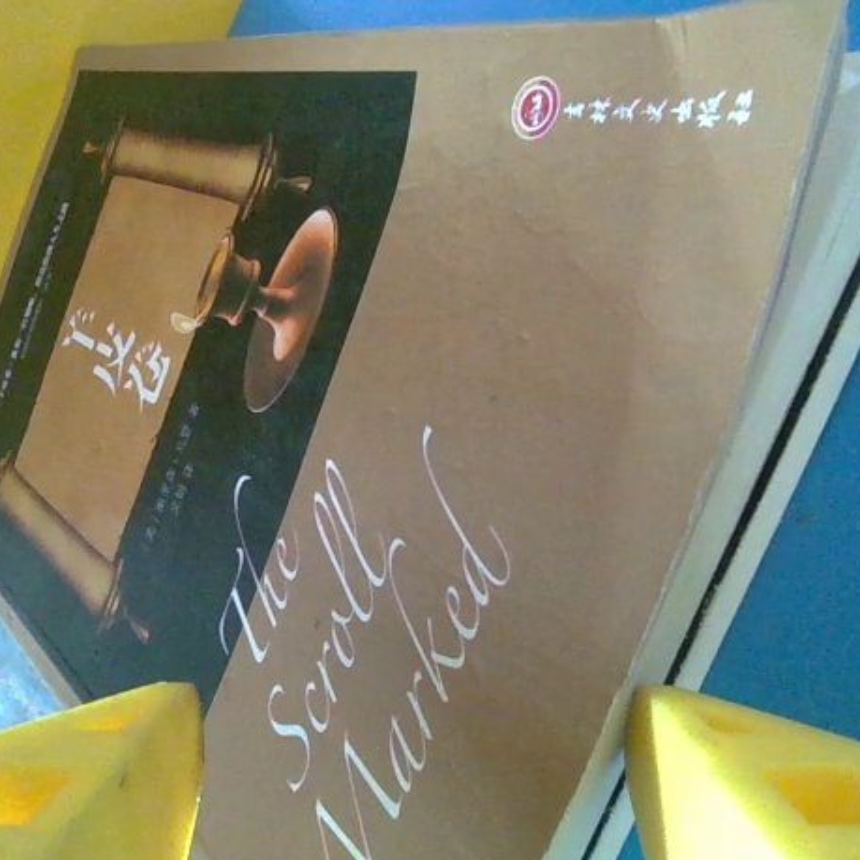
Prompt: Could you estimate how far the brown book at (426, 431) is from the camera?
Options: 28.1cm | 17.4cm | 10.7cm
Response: 10.7cm

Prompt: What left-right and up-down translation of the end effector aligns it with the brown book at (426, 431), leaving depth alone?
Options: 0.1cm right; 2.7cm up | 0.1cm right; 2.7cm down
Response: 0.1cm right; 2.7cm up

